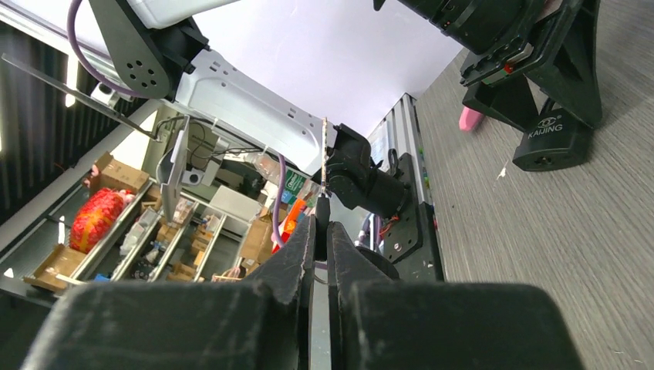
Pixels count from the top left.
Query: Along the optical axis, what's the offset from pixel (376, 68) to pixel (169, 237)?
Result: 3.23 meters
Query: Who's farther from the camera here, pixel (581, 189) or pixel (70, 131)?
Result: pixel (70, 131)
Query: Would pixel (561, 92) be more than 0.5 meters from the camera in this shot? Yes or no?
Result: no
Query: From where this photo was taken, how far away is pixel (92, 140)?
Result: 4.18 meters
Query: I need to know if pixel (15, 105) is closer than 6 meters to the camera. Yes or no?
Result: yes
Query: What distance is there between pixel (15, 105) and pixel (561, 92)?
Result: 3.91 meters
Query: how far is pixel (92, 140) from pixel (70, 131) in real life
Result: 0.47 meters
